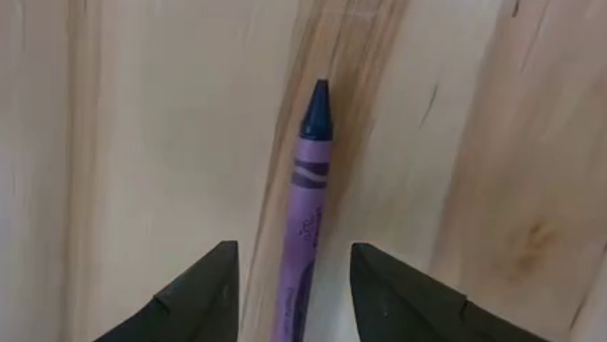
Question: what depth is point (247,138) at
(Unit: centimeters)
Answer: Approximately 11.3 centimeters

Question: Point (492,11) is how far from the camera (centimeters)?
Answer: Approximately 10.3 centimeters

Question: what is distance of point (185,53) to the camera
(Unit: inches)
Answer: Approximately 4.3 inches

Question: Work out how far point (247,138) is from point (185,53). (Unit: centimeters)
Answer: Approximately 2.6 centimeters

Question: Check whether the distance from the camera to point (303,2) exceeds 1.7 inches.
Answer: Yep

